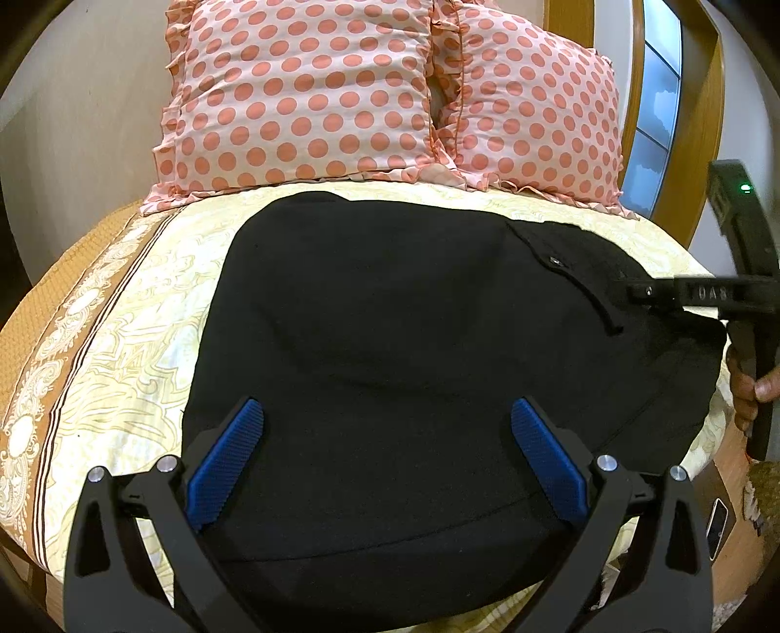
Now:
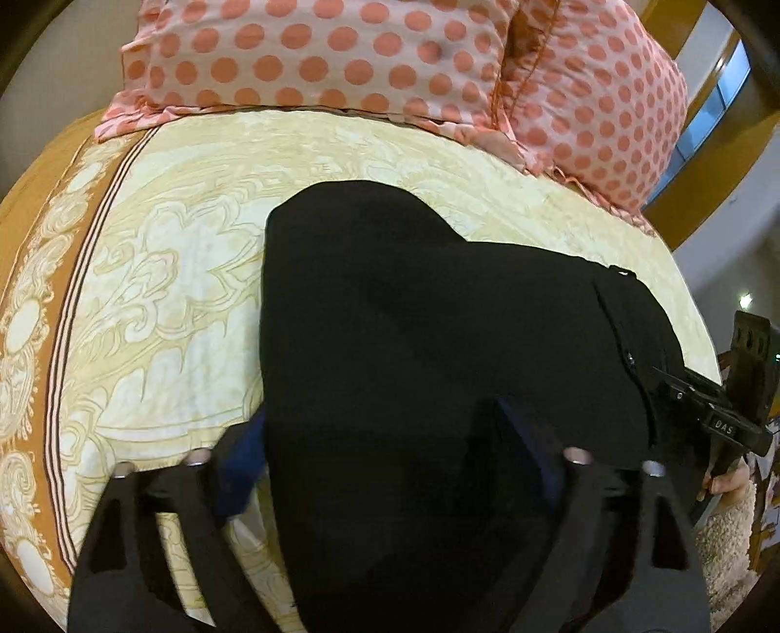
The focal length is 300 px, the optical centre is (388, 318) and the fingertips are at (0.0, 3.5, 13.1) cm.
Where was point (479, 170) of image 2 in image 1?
[420, 194]
